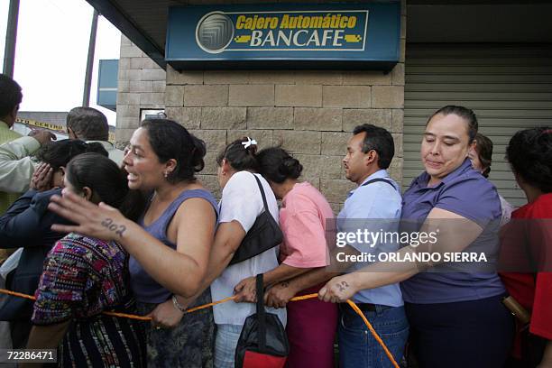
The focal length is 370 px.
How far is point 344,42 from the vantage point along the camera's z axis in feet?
11.1

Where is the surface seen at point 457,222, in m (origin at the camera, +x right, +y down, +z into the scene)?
(0.75, 0.16, 1.54)

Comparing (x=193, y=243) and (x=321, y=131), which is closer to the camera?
(x=193, y=243)

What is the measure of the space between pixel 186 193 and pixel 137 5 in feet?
9.51

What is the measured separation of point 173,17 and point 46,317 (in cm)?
308

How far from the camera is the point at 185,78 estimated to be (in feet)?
12.5

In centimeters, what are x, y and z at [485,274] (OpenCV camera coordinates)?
(93, 40, 165)

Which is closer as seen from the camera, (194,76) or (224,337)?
(224,337)

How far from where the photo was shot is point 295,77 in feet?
12.0

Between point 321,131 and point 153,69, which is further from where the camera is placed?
point 153,69

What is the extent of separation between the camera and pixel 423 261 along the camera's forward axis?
5.36 feet

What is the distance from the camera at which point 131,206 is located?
179 centimetres

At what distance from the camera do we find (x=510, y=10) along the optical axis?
12.6 ft

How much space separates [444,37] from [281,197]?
3532 mm

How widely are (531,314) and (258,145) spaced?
262 cm

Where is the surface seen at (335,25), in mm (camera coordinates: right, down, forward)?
(544, -1457, 3420)

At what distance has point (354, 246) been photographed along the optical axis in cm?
177

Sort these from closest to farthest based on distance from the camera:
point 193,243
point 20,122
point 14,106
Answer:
1. point 193,243
2. point 14,106
3. point 20,122

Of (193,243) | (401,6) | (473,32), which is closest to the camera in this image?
(193,243)

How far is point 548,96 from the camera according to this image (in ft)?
15.0

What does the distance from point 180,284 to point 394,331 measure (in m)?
1.09

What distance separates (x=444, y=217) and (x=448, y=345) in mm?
589

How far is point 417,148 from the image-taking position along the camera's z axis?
462 centimetres
